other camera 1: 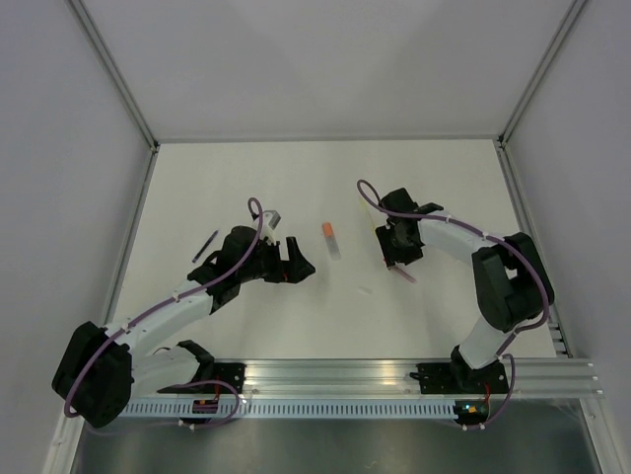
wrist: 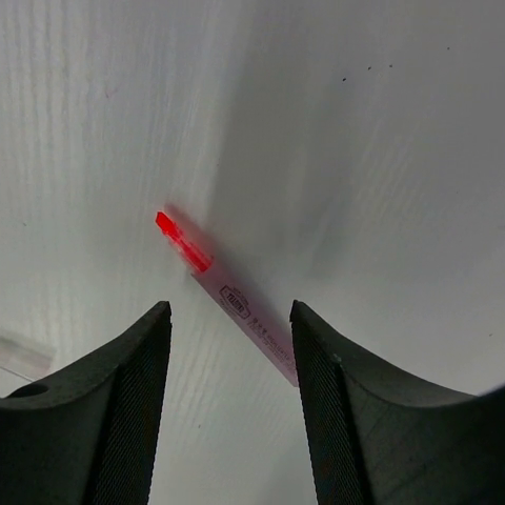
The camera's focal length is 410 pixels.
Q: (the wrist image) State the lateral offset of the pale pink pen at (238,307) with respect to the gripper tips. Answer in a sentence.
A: Laterally, the pale pink pen at (238,307) lies away from the gripper tips by 0.003 m right.
